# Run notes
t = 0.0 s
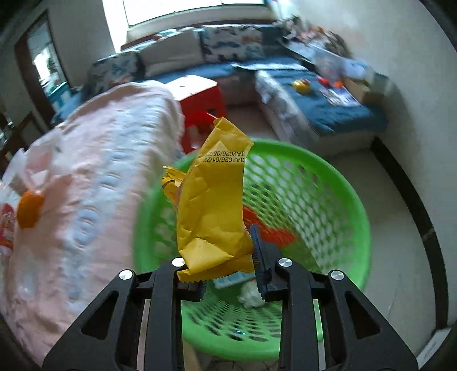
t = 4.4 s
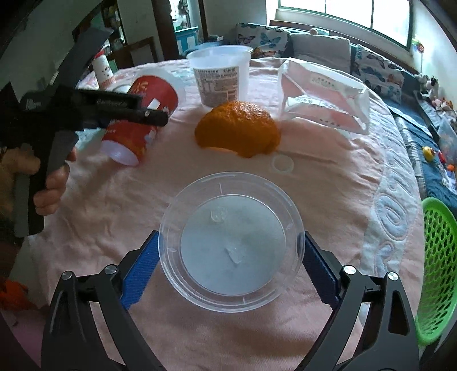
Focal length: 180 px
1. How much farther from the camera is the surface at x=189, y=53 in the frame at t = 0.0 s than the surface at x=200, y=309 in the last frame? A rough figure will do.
1.23 m
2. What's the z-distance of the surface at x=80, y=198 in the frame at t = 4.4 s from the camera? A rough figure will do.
0.17 m
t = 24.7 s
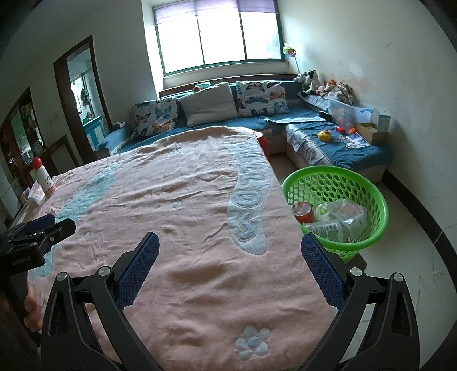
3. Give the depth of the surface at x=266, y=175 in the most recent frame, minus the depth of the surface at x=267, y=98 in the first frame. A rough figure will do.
-0.63 m
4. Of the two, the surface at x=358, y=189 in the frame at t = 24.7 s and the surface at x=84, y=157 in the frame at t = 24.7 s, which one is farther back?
The surface at x=84, y=157 in the frame at t = 24.7 s
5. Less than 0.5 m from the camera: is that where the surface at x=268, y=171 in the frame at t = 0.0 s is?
Yes
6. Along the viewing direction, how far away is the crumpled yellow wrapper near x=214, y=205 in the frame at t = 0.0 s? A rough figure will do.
0.08 m
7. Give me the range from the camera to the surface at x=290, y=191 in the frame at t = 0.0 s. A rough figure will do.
0.27 m
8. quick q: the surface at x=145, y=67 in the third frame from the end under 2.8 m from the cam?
Yes
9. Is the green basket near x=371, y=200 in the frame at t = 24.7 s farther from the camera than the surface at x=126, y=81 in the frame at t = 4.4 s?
No
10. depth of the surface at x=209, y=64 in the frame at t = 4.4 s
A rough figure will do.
0.18 m
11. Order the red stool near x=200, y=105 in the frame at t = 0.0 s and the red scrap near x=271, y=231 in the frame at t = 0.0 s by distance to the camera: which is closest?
The red scrap
